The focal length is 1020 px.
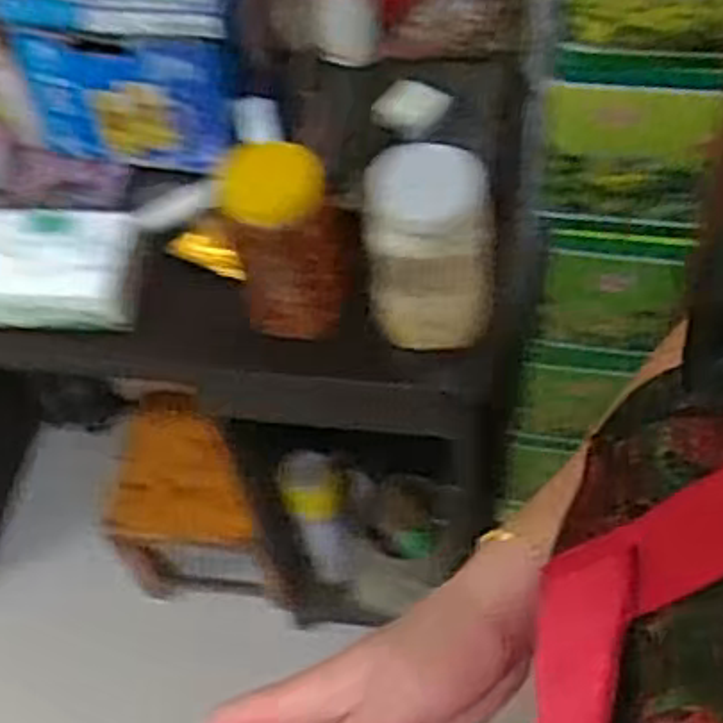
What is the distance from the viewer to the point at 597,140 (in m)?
0.799

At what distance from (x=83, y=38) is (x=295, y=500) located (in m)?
0.566

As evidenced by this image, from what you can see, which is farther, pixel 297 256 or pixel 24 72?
pixel 24 72

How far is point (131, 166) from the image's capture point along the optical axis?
94.9 centimetres

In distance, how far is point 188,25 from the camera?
837 millimetres

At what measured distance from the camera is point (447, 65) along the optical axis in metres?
0.899

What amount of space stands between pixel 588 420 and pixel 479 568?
0.722 meters

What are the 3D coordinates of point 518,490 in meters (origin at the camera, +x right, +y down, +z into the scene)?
(0.192, 0.157, 1.248)

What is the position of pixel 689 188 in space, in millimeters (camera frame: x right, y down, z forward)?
(267, -141, 825)

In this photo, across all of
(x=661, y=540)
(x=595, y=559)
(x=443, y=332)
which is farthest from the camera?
(x=443, y=332)

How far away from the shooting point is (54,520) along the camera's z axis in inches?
58.12

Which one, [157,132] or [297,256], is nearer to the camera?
[297,256]

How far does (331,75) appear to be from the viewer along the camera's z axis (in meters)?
0.907

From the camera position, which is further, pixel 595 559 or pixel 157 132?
pixel 157 132

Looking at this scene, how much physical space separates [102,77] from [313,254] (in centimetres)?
28.1

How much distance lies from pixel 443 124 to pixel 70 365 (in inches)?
15.17

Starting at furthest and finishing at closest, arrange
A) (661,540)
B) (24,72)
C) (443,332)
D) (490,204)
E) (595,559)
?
(24,72) → (443,332) → (490,204) → (595,559) → (661,540)

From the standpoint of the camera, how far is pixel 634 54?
725 mm

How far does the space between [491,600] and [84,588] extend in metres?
1.232

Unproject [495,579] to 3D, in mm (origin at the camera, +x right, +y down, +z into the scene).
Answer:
(53, 86, 404)

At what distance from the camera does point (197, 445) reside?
130.9cm

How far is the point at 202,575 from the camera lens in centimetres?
142.2

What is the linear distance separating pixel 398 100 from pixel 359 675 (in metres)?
0.591
